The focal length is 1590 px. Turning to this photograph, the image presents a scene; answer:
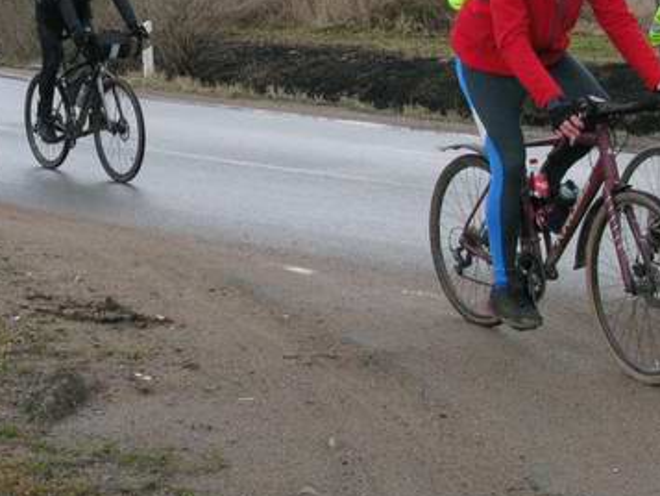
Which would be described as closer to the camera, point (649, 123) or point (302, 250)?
point (302, 250)

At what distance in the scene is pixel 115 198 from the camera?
11.3m

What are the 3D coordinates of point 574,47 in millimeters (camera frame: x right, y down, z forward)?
(3573, -2945, 23418)

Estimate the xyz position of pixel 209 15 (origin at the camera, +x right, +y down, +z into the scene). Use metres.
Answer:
(-2.06, -3.99, 27.09)

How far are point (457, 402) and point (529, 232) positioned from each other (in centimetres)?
96

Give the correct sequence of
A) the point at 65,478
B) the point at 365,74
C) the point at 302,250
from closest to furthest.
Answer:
the point at 65,478 → the point at 302,250 → the point at 365,74

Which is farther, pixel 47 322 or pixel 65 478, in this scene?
pixel 47 322

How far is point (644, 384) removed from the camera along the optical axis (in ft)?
20.5

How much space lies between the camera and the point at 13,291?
7845 mm

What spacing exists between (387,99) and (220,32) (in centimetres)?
598

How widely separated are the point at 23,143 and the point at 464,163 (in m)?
8.24

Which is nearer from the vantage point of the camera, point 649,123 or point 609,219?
point 609,219

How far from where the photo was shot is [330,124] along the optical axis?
17.6 meters

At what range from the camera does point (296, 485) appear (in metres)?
5.14

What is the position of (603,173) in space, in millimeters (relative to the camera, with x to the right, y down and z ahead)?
(1064, -295, 6272)

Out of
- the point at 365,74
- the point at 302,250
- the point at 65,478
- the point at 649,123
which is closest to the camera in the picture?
the point at 65,478

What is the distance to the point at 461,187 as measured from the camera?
7.29 m

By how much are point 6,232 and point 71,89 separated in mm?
2731

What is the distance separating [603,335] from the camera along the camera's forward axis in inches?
277

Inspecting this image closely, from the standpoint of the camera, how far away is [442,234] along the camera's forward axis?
24.4ft

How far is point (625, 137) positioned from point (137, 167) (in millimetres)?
5594

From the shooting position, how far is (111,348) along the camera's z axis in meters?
6.79

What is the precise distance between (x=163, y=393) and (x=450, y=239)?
180cm
